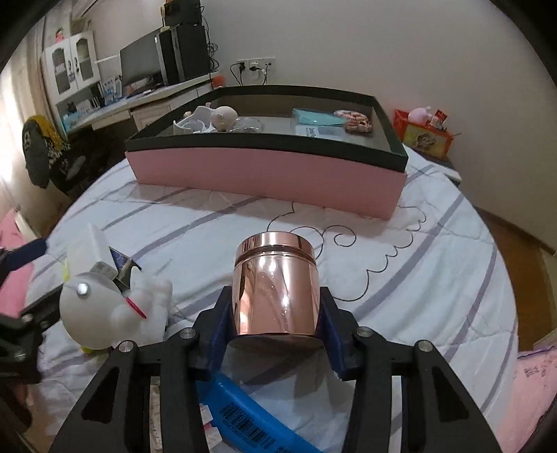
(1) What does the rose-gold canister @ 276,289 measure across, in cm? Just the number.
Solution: 4.2
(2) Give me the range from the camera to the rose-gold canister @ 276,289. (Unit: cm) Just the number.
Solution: 9.2
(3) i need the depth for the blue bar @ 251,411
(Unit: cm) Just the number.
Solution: 7.3
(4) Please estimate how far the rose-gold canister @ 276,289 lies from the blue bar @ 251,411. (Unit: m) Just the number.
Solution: 0.059
